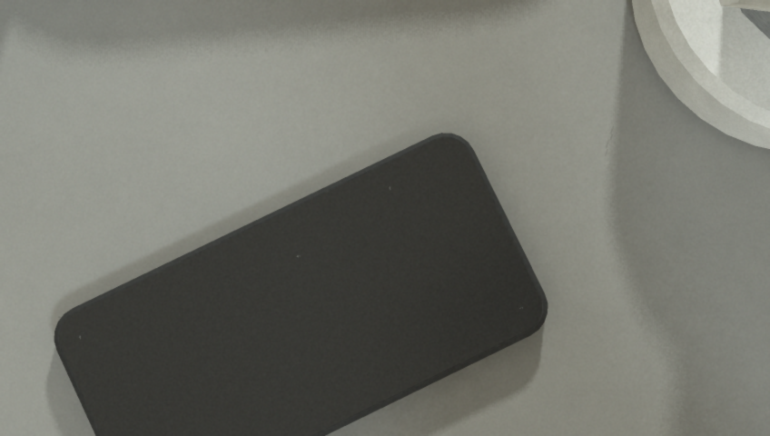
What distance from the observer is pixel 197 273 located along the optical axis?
1.416 ft

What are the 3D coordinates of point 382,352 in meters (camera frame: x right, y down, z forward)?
(-0.001, 0.042, 0.429)

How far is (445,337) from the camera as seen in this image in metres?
0.429

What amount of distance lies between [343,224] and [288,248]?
1.9 centimetres

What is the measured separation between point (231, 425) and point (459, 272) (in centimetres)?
8.6

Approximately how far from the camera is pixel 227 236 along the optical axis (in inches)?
17.07

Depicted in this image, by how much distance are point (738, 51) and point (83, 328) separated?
21.9 centimetres

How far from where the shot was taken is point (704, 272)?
1.441ft

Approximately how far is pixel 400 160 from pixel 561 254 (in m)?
0.060

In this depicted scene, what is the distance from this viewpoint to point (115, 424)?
42.7cm

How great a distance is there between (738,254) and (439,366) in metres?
0.103

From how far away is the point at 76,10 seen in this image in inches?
17.67

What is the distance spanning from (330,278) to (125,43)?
103 mm

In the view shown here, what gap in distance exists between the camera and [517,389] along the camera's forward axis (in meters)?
0.436

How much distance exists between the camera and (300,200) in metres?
0.435

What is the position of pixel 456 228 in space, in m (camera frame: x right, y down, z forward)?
(0.023, 0.003, 0.433)

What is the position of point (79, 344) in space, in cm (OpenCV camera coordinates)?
(-9.6, 4.0, 43.0)

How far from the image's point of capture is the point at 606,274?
0.439 metres
